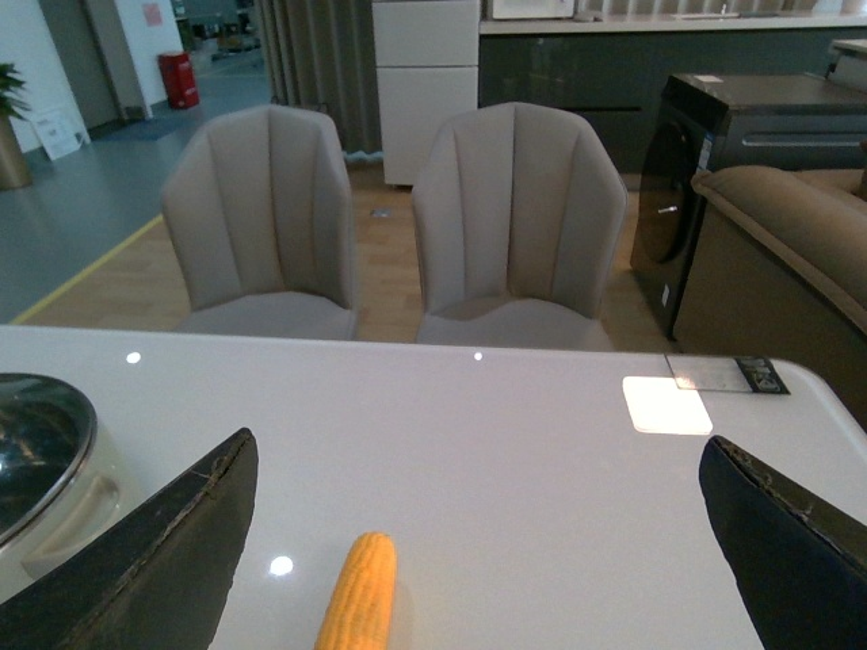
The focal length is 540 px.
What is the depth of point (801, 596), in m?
0.076
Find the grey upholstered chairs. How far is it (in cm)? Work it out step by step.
Pixel: (264, 203)
Edges: (168, 231), (353, 219)
Size in pixels = √((353 - 168)² + (231 - 219)²) = 185 px
Real size ≈ 45.1 cm
Distance = focal length · real size / size in pixels = 540 · 45.1 / 185 = 131.6 cm
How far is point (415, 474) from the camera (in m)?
0.568
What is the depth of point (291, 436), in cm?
61.9
